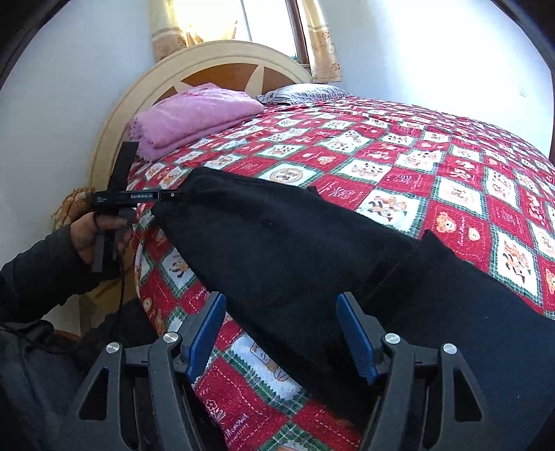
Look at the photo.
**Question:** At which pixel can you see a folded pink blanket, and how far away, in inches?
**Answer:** (194, 115), 27 inches

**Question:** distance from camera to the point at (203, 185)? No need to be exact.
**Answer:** 12 inches

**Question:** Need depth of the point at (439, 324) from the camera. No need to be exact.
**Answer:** 4 inches

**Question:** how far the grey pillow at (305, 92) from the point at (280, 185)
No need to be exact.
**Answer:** 48 inches

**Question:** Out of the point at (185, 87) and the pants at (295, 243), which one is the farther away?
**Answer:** the point at (185, 87)

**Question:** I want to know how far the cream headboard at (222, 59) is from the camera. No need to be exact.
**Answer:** 37 inches

